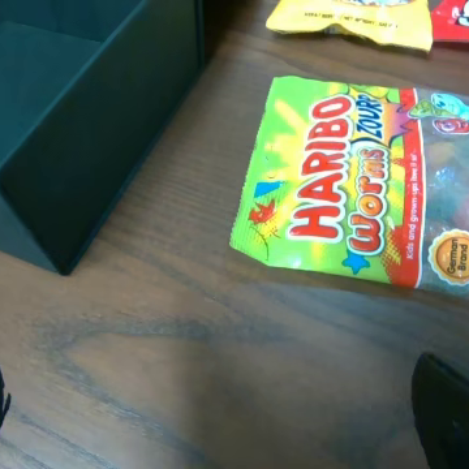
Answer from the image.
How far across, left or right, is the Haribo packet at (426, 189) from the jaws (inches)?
4.4 in to the right.
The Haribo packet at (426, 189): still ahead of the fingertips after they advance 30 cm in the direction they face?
No.
